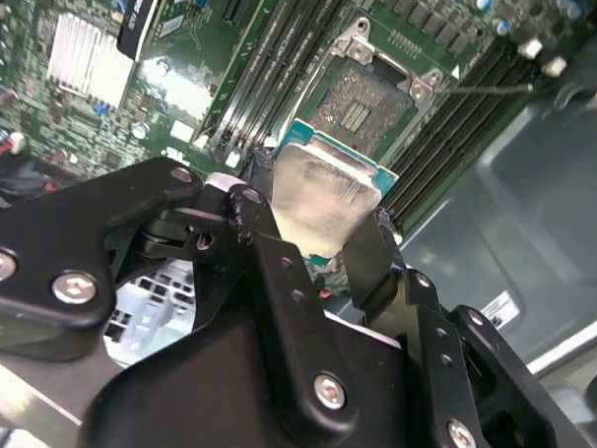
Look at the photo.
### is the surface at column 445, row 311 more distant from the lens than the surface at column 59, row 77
no

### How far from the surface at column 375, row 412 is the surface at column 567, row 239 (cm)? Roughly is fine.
about 17 centimeters

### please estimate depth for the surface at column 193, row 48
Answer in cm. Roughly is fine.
about 23 centimeters

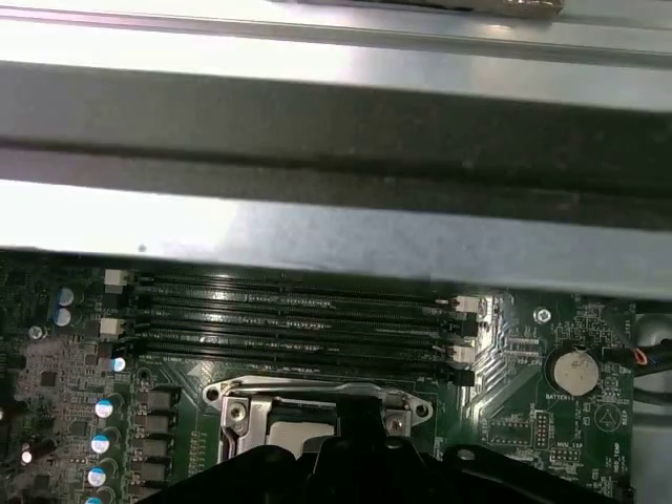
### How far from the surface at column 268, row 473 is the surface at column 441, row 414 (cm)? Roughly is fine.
about 11 centimeters

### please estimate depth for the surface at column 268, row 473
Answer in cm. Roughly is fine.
about 10 centimeters

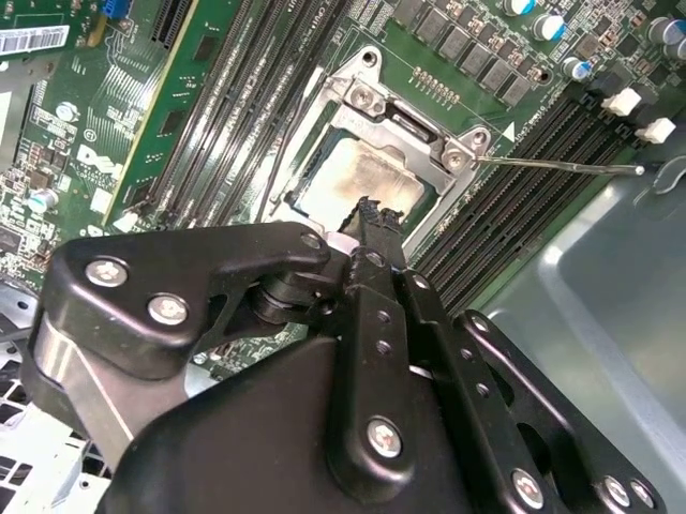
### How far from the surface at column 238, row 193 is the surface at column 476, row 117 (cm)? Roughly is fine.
about 11 centimeters

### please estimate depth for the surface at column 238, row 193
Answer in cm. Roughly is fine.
about 19 centimeters

